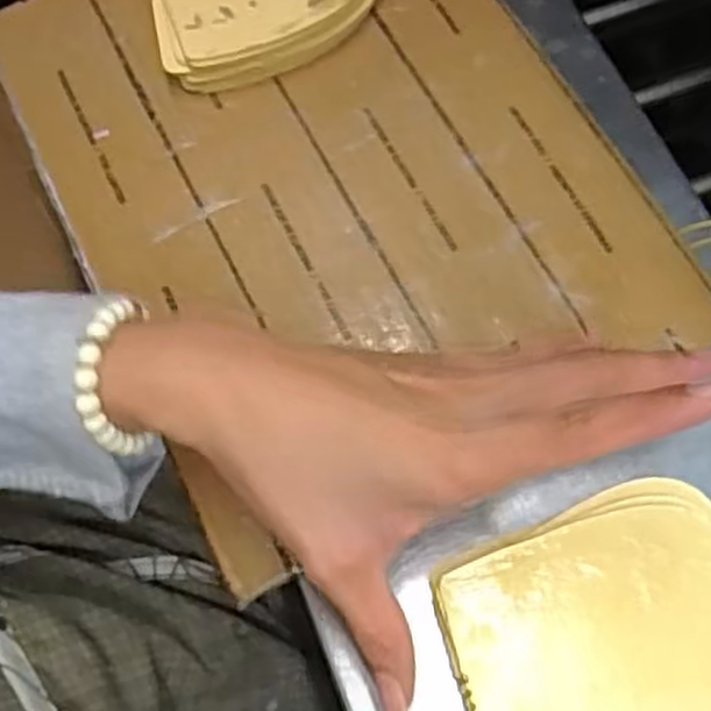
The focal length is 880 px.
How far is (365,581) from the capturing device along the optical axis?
28.8cm

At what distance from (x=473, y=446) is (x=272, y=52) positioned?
25.2 centimetres

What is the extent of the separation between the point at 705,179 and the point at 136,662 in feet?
1.250

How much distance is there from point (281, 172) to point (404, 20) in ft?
0.368

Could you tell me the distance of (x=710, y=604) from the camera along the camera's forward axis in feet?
1.048

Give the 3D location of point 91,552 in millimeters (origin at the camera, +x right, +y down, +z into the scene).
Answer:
(-137, 103, 472)

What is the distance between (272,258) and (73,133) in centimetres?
13.0

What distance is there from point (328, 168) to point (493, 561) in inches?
7.90

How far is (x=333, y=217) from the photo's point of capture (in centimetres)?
41.0

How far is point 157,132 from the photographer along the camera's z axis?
17.26 inches

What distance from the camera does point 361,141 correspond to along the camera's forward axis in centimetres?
42.0

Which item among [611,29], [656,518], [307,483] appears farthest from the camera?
[611,29]

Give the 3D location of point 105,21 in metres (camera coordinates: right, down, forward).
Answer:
(-0.131, -0.176, 0.470)

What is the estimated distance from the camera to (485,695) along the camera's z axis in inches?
12.38

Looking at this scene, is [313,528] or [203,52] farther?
[203,52]

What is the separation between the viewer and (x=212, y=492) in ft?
1.214

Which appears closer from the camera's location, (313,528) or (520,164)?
(313,528)

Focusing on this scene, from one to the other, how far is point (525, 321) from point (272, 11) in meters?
0.197

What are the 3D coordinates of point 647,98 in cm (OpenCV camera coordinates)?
(16.6, -14.6, 48.5)

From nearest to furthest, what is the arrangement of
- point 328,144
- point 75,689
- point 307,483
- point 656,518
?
point 307,483 → point 656,518 → point 75,689 → point 328,144

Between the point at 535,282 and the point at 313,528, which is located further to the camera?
the point at 535,282

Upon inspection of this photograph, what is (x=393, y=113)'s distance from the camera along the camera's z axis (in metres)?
0.427

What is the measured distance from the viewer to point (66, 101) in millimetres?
453
